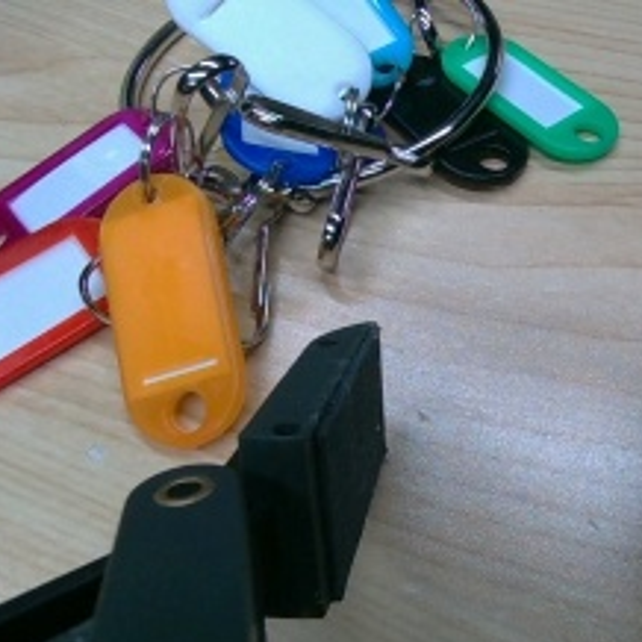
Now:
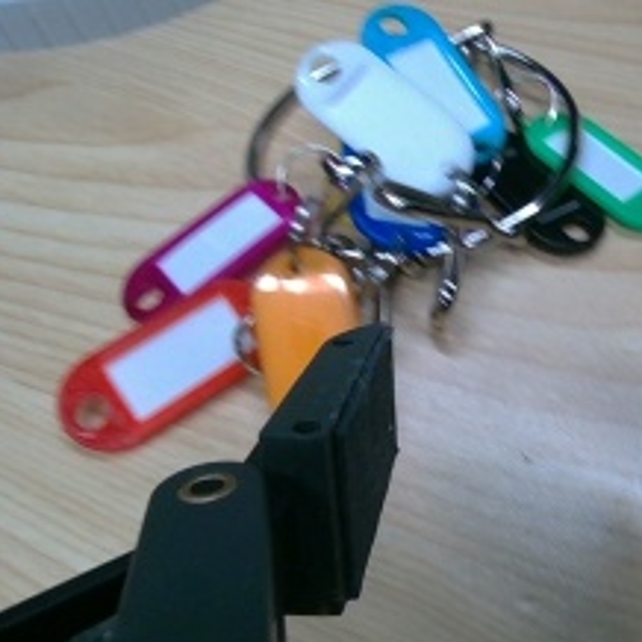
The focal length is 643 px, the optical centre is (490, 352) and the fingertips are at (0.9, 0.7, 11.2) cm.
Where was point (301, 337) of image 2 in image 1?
[158, 282]
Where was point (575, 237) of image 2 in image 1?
[491, 167]
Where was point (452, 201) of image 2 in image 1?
[343, 124]
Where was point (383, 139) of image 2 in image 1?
[266, 55]
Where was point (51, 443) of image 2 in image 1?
out of view
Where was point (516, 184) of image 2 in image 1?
[425, 109]
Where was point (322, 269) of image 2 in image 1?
[185, 203]
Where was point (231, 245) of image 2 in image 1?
[91, 180]
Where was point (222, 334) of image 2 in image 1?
[70, 279]
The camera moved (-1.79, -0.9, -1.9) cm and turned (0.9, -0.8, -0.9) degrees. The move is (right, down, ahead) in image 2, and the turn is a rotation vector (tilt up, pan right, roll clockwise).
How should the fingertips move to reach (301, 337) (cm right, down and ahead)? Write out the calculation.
In image 1: (158, 282)
Lens distortion: small
Without the rotation = (158, 282) rotated by (-0.9, 0.8, 0.9) degrees = (171, 288)
Disparity in x = 171 - 301 = -130 px
Pixels from centre = 171 - 490 = -319 px
Depth = (focal length * move right - pixels from centre * move ahead) / disparity = (643 * (-1.79) - (-319) * (-1.9)) / (-130) = (-1150.97 - 606.1) / (-130) = -1757.07 / (-130) = 13.5 cm
Right of the camera = (x - centre x) * depth / focal length = (301 - 490) * 13.5 / 643 = -4.0 cm
Down from the camera = (y - centre y) * depth / focal length = (337 - 352) * 13.5 / 643 = -0.3 cm
Offset = (right, down, depth) - fingertips = (-4.0, -0.3, 13.5) - (0.9, 0.7, 11.2) = (-4.9, -1.0, 2.3) cm
Is that point where the fingertips would close? no
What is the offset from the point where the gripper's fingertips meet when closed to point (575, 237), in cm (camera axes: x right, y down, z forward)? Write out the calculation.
In image 1: (491, 167)
Lens distortion: small
Without the rotation = (491, 167) rotated by (-0.9, 0.8, 0.9) degrees = (503, 178)
Disparity in x = 503 - 575 = -72 px
Pixels from centre = 503 - 490 = 13 px
Depth = (focal length * move right - pixels from centre * move ahead) / disparity = (643 * (-1.79) - 13 * (-1.9)) / (-72) = (-1150.97 - (-24.7)) / (-72) = -1126.27 / (-72) = 15.6 cm
Right of the camera = (x - centre x) * depth / focal length = (575 - 490) * 15.6 / 643 = 2.1 cm
Down from the camera = (y - centre y) * depth / focal length = (237 - 352) * 15.6 / 643 = -2.8 cm
Offset = (right, down, depth) - fingertips = (2.1, -2.8, 15.6) - (0.9, 0.7, 11.2) = (1.2, -3.5, 4.4) cm
Is that point where the fingertips would close? no
